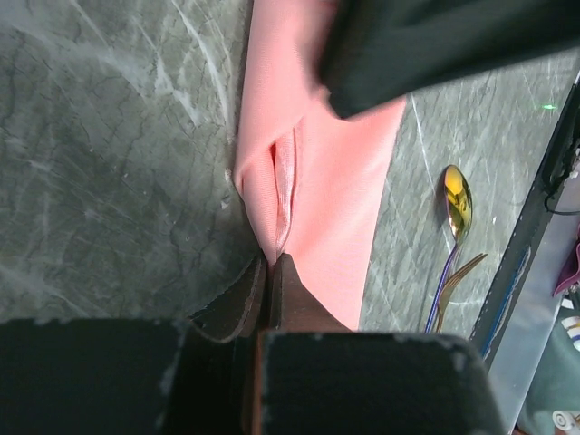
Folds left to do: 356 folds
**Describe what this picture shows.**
A dark gripper pinches a pink cloth on a grey marbled surface, with a spoon and a fork lying to the right.

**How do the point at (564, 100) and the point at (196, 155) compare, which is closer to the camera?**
The point at (196, 155).

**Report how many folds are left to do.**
There are 356 folds left to do.

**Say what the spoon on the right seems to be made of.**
Shiny metal

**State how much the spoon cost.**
The photo can't show what the spoon cost.

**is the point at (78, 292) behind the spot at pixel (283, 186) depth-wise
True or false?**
False.

